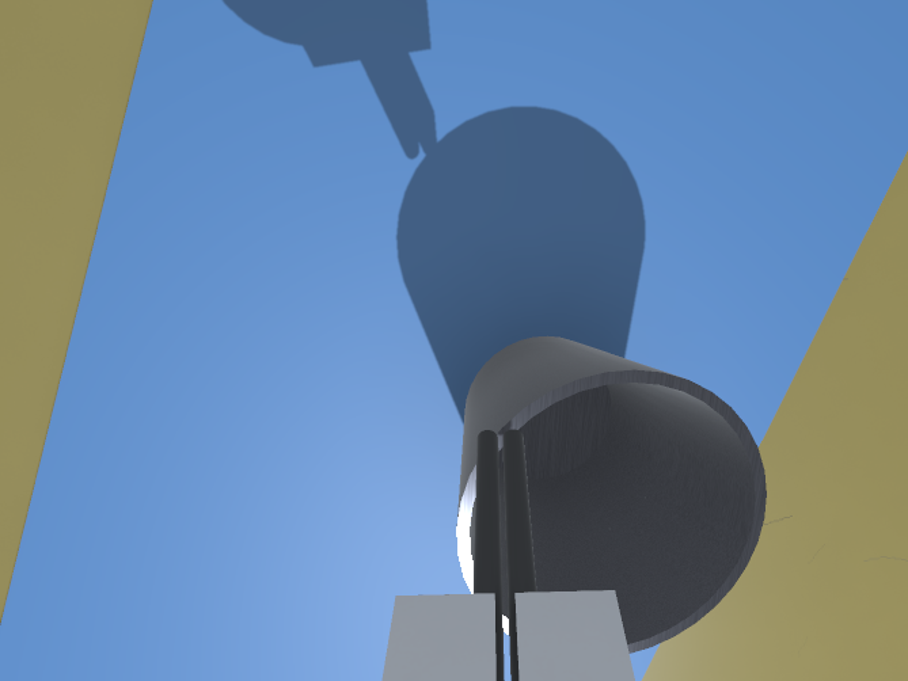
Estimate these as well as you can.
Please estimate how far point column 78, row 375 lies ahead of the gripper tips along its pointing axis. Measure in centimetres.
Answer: 6.5 centimetres or so.
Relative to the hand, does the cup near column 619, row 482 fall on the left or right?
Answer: Right, as far as I can tell.
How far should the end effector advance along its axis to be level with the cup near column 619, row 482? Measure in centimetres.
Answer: 6.0 centimetres ahead.
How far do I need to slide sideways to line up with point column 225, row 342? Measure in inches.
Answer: Probably 3.4 inches left.
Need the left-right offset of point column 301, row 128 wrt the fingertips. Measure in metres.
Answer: Maybe 0.057 metres left.
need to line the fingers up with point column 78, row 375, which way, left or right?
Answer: The answer is left.
